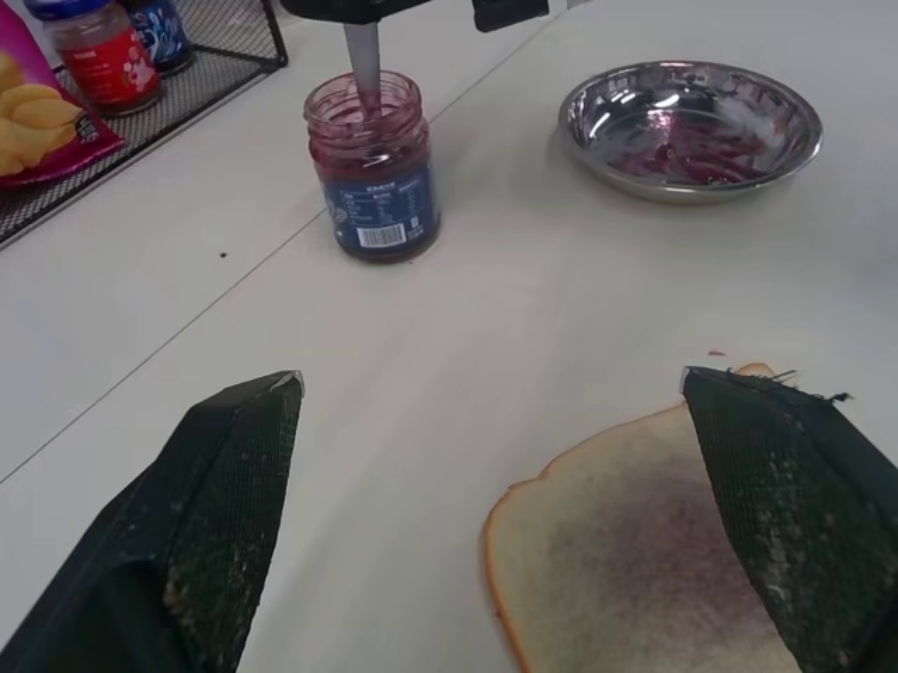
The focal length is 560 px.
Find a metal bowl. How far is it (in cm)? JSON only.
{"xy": [689, 129], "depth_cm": 33.4}
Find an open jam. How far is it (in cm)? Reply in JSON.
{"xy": [373, 166], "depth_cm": 24.4}
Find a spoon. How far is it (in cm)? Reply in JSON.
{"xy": [361, 62], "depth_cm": 23.4}
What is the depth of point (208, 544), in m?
0.064
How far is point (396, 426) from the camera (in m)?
0.227
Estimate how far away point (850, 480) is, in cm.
6.1
